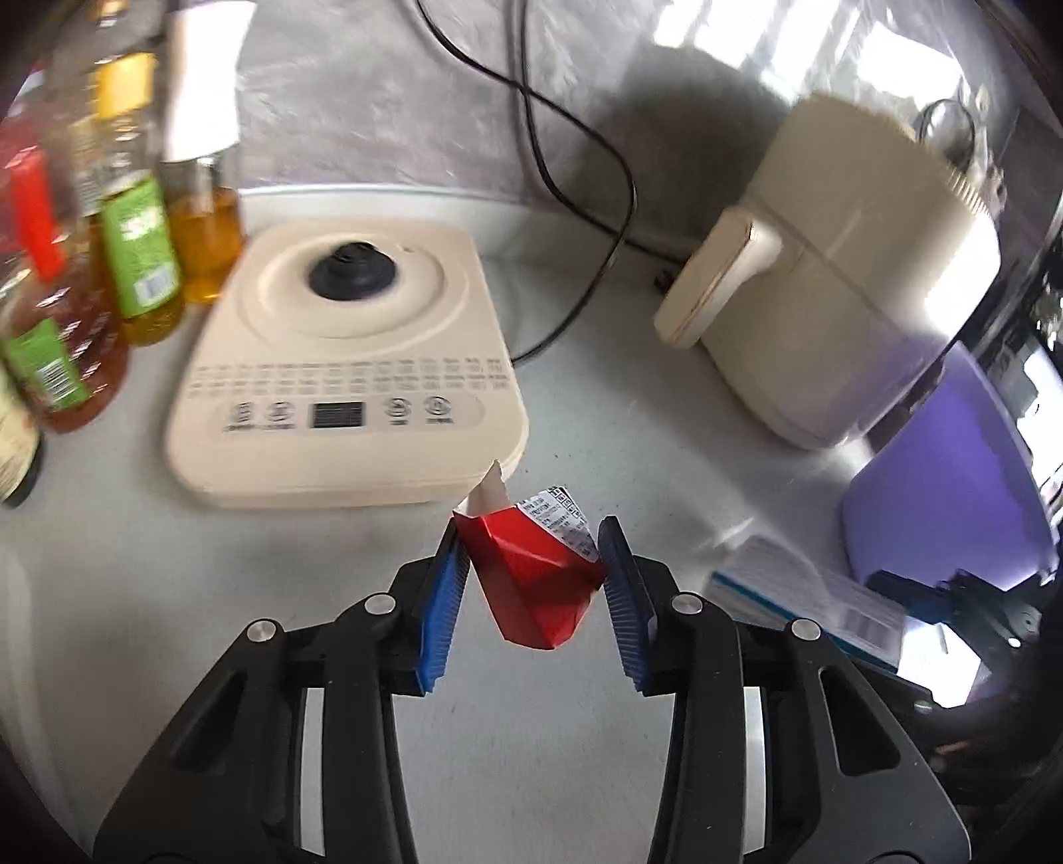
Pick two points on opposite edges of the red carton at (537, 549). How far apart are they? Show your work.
True size ≈ 3.3 cm
Edge pixels: (477, 575), (587, 529)
Size in pixels = √((587 − 477)² + (575 − 529)²) = 119 px
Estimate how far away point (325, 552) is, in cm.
15.0
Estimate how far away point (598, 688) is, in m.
0.146
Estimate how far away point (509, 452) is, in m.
0.174
